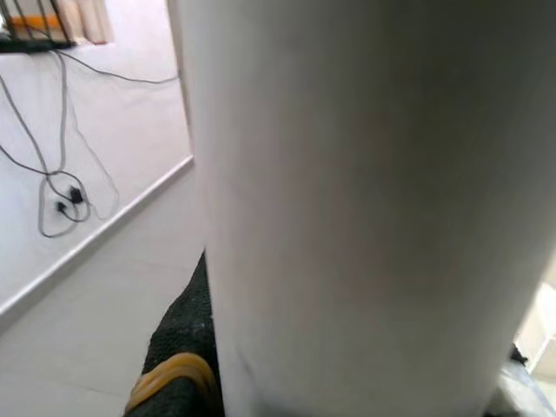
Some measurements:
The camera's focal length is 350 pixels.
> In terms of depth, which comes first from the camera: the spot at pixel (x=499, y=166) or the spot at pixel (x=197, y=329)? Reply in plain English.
The spot at pixel (x=499, y=166) is closest.
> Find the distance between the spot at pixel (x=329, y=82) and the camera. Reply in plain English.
It's about 4.4 cm away.
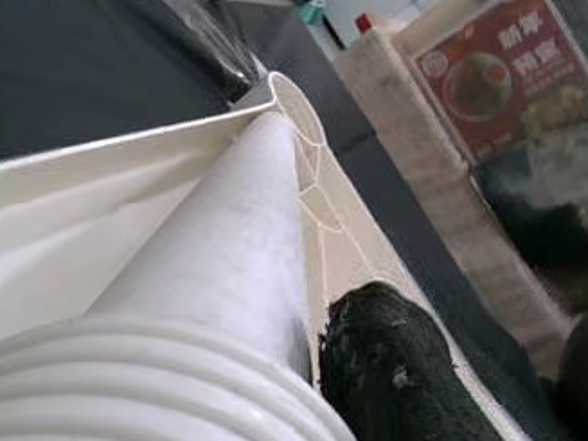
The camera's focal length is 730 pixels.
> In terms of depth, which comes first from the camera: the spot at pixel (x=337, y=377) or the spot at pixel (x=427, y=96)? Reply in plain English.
The spot at pixel (x=337, y=377) is closest.
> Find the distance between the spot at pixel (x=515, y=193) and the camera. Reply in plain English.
It's about 97.6 cm away.
